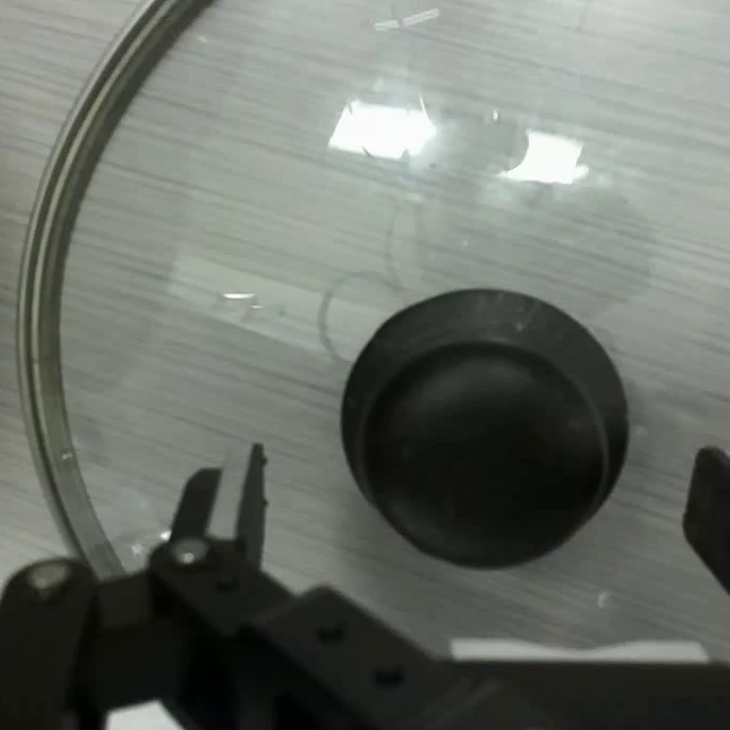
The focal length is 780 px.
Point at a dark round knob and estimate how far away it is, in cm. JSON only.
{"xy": [482, 394], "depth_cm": 14.4}
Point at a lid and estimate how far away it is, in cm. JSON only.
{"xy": [700, 168], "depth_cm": 17.4}
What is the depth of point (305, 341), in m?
0.205
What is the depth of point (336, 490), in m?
0.213
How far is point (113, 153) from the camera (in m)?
0.204
